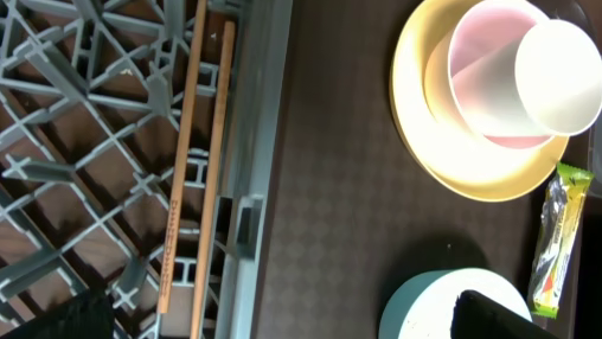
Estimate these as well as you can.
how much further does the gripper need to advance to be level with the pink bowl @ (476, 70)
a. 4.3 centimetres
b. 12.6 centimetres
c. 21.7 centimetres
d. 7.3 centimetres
c
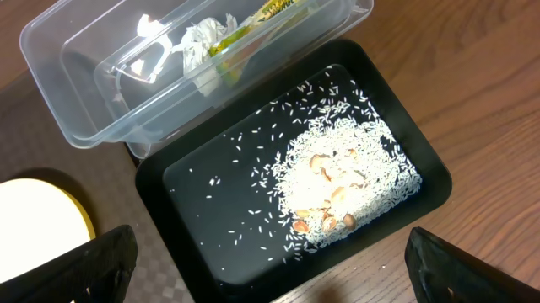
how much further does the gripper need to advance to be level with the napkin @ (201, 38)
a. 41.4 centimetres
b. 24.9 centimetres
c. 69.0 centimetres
b
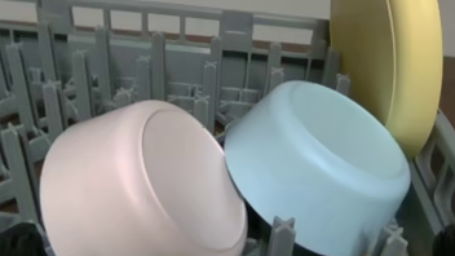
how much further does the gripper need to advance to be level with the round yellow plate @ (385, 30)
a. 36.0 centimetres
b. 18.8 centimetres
b
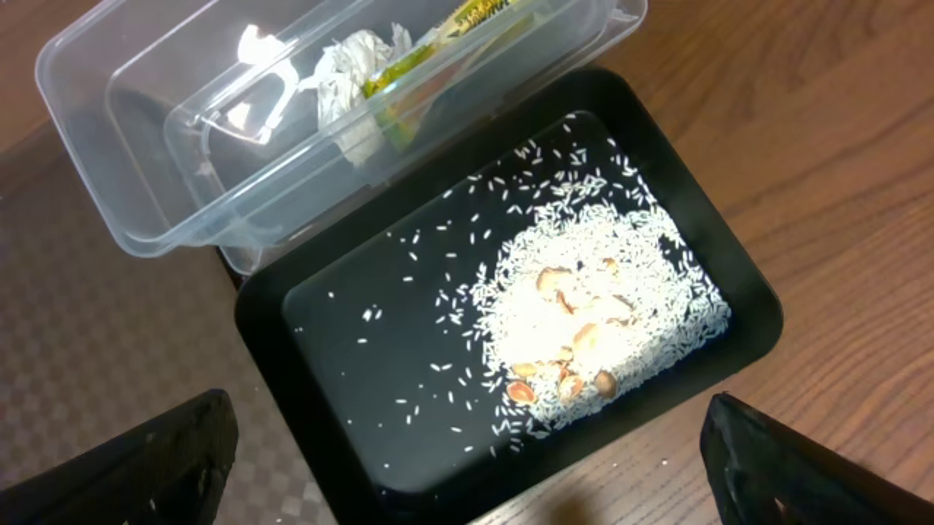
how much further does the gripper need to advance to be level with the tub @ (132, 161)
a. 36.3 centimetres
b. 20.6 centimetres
b
